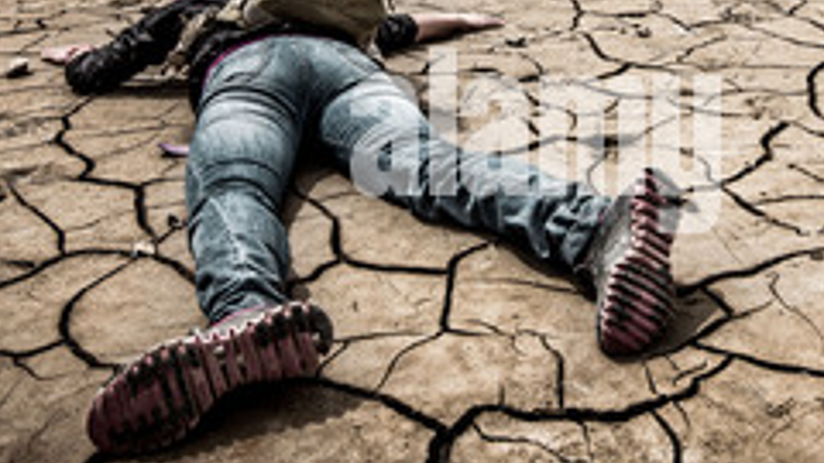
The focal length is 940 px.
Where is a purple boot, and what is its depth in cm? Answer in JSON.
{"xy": [204, 375], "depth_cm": 96.7}
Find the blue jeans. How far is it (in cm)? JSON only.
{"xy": [362, 149], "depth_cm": 137.9}
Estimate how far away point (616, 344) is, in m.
1.102
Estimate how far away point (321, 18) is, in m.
1.486
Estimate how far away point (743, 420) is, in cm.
104.0
